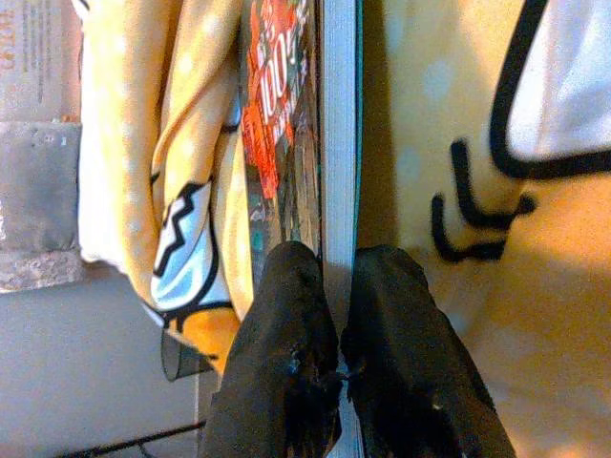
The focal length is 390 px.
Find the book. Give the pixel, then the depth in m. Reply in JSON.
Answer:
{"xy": [287, 143], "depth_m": 0.125}

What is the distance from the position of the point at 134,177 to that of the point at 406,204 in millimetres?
216

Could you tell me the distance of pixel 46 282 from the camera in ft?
3.731

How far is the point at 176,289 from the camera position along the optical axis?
0.933ft

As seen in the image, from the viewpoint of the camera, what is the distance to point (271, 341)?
0.063m

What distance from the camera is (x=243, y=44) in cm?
20.9

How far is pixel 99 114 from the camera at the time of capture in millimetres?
249

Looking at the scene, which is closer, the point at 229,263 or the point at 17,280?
the point at 229,263

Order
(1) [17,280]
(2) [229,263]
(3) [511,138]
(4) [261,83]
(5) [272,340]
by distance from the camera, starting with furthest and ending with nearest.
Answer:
(1) [17,280]
(2) [229,263]
(4) [261,83]
(3) [511,138]
(5) [272,340]

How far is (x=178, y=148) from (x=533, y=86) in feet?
0.683

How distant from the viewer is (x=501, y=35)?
0.081 metres

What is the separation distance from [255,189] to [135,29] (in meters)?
0.114

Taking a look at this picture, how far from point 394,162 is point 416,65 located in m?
0.026

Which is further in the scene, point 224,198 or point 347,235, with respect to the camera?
point 224,198

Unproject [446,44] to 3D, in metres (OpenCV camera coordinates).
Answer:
(0.034, -0.043, 0.090)

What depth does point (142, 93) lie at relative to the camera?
0.772ft

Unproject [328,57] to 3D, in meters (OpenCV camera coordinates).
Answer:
(0.005, -0.034, 0.079)

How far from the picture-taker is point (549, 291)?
0.083 m
